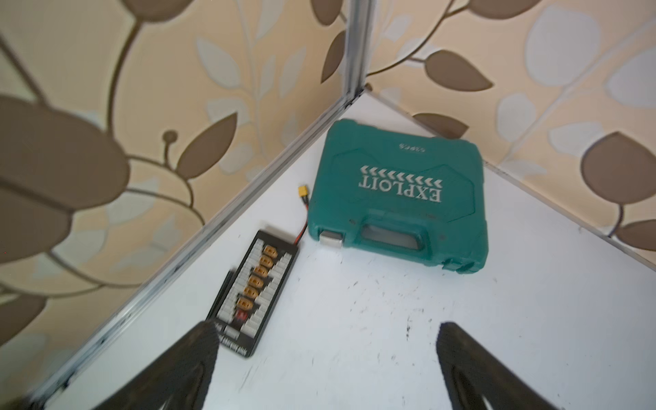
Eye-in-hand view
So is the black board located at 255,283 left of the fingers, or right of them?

left

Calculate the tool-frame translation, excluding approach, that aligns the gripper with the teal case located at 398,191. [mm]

101 millimeters to the right / 41 millimeters down

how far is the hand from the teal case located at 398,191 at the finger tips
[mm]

258 millimeters

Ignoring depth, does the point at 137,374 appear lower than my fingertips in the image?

yes

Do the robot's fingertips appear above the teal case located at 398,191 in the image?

no

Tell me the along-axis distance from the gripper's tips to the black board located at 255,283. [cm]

16.8 centimeters

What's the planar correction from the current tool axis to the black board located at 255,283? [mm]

96 millimeters to the left / 140 millimeters down

